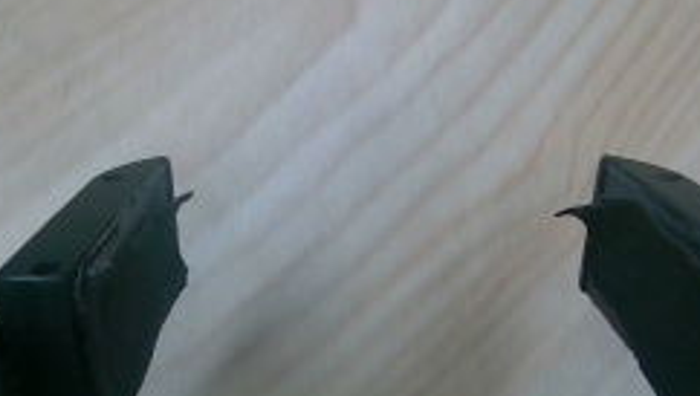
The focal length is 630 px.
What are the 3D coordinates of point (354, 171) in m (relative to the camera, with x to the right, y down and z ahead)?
(0.001, -0.006, 0.136)

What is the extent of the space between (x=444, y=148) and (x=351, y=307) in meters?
0.04

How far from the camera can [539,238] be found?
13.1 cm

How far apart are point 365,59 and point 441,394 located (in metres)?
0.08

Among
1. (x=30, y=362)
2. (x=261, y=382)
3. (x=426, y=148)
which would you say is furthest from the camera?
(x=426, y=148)

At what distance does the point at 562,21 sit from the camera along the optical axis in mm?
153

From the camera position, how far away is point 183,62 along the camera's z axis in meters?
0.15

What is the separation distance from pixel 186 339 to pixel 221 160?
3.9 centimetres

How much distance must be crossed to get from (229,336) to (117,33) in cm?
7.9

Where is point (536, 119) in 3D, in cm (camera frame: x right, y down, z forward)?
(4.2, -1.8, 14.2)

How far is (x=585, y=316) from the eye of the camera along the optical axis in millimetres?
125

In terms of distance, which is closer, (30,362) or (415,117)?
(30,362)

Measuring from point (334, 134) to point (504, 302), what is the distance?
51mm

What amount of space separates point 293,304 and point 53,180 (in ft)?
0.19

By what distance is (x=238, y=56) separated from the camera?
0.15 meters

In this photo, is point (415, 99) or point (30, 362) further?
point (415, 99)

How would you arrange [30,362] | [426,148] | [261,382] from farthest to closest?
[426,148] > [261,382] > [30,362]

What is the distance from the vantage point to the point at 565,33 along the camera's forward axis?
0.499ft

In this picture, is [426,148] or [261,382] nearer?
[261,382]

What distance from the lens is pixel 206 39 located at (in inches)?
5.87

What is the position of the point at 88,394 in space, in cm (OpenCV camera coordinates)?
(-3.0, 2.3, 7.2)

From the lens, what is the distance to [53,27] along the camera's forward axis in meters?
0.15

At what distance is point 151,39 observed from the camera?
0.487 ft
